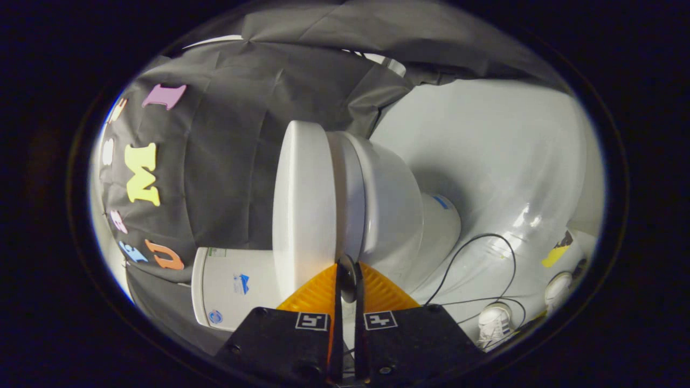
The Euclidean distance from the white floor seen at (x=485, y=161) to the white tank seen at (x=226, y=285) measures 87 cm.
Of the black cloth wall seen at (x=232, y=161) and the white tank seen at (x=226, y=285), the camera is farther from the black cloth wall.
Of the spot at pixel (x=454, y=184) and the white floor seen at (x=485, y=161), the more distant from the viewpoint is the spot at pixel (x=454, y=184).
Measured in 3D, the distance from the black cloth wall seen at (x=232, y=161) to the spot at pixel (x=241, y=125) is 24 cm.
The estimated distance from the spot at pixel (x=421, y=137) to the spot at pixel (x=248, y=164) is 90 cm.
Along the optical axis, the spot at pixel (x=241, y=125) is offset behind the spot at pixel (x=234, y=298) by 40 cm.
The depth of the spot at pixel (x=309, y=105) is 81 cm.
